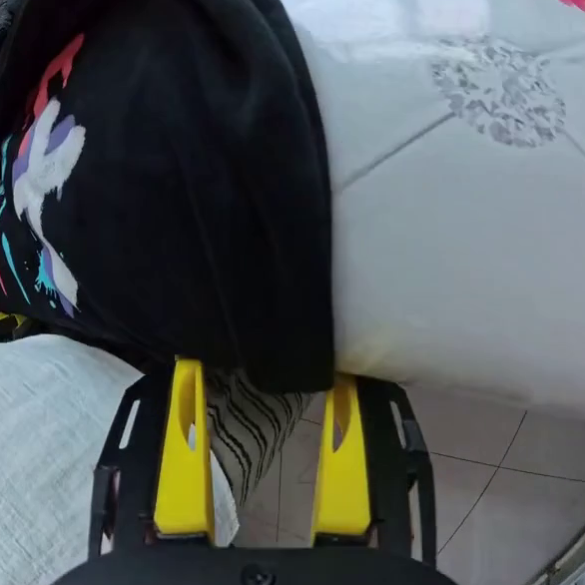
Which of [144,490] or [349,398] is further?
[349,398]

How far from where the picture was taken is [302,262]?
6.9 centimetres

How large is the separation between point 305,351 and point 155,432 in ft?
0.17

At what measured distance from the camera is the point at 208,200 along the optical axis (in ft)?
0.22

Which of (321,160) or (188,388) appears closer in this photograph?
(321,160)

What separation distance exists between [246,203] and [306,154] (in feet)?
0.06

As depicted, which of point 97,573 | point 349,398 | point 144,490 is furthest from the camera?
point 349,398

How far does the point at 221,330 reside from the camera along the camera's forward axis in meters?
0.09

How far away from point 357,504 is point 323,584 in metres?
0.03

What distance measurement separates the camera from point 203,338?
0.289 feet

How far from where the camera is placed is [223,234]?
0.07 meters

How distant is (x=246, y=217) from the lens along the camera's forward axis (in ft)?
0.22

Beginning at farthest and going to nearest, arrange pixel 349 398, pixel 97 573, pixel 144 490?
pixel 349 398 → pixel 144 490 → pixel 97 573

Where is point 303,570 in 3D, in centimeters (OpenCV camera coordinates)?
(0.4, 5.0, 3.5)

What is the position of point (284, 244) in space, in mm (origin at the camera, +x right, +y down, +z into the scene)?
(-2, -12, 68)

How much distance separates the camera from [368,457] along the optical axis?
0.07 m

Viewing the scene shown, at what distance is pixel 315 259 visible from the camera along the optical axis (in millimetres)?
68

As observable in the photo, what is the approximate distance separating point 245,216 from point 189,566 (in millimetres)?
78

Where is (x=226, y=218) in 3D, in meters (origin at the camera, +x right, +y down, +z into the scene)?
(-0.016, -0.019, 0.069)

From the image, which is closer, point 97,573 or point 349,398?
point 97,573

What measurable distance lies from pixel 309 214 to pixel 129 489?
0.08m

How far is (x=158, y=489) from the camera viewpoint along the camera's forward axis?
5.3 cm

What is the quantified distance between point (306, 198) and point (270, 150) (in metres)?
0.01
